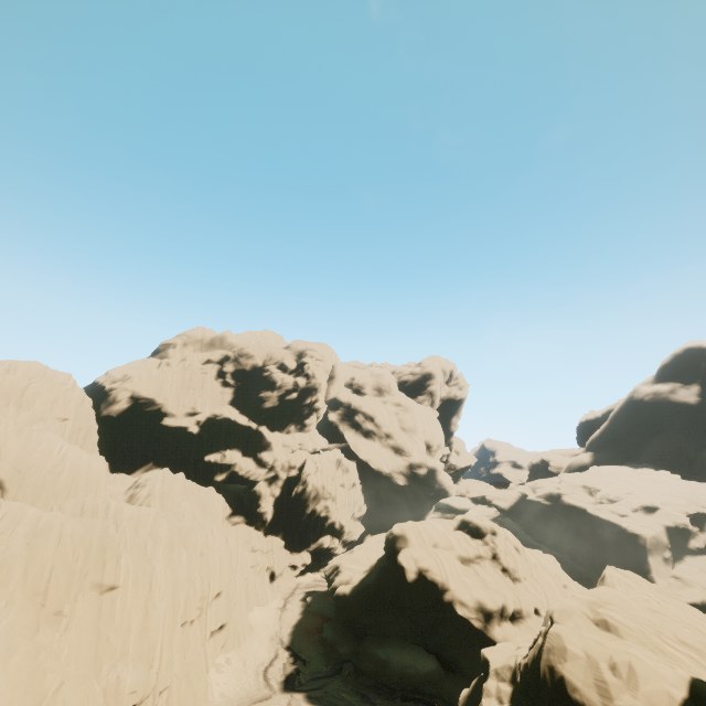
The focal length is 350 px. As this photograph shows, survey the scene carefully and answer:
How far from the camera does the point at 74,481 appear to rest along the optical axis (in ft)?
107

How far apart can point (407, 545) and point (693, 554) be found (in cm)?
4245

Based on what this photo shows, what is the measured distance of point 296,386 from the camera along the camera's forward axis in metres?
61.6

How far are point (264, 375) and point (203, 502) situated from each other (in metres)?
23.8

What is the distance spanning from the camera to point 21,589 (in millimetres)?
17906

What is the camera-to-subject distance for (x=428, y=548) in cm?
3247

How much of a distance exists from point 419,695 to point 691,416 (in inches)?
3281

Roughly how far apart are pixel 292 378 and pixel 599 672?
5361cm

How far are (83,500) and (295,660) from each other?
23.1m

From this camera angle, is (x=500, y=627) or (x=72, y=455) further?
(x=72, y=455)

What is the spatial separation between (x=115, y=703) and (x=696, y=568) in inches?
2404

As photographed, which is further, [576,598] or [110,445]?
[110,445]

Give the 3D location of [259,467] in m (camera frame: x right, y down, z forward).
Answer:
(-14.17, 17.35, 53.66)

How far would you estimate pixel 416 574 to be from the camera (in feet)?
99.2

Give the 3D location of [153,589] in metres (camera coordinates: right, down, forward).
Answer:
(-13.57, 16.13, 24.06)

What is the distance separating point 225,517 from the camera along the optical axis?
49.1 m

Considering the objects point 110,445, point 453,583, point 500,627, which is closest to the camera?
point 500,627

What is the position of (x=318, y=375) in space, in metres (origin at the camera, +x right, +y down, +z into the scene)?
(-6.28, 4.09, 63.84)

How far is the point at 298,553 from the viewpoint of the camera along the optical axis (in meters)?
52.5

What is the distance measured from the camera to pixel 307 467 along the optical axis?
54656mm

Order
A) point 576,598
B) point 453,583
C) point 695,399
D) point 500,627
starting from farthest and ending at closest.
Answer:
point 695,399 → point 453,583 → point 500,627 → point 576,598

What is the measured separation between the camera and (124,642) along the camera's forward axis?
21.0 m
